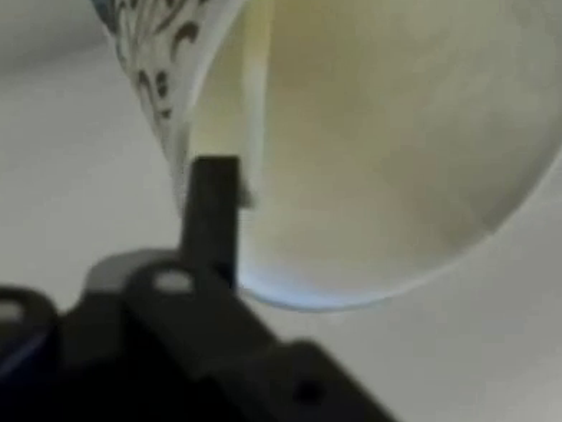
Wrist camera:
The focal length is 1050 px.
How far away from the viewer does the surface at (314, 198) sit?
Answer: about 22.3 cm
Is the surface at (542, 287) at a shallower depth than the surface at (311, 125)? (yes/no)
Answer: no
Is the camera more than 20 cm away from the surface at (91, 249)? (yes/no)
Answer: yes
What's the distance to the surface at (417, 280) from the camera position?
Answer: about 21.3 cm
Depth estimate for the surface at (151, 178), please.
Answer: about 31.5 cm
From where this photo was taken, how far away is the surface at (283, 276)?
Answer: about 20.1 cm
